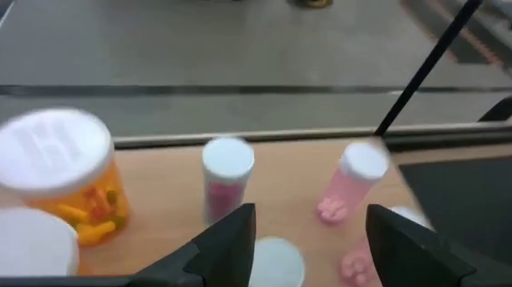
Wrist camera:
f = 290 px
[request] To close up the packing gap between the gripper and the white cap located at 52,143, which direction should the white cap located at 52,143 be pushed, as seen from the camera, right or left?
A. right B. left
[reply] A
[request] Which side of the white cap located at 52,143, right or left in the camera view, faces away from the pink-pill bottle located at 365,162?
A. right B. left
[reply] B
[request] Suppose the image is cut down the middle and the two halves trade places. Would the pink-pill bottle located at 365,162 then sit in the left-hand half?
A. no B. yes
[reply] B
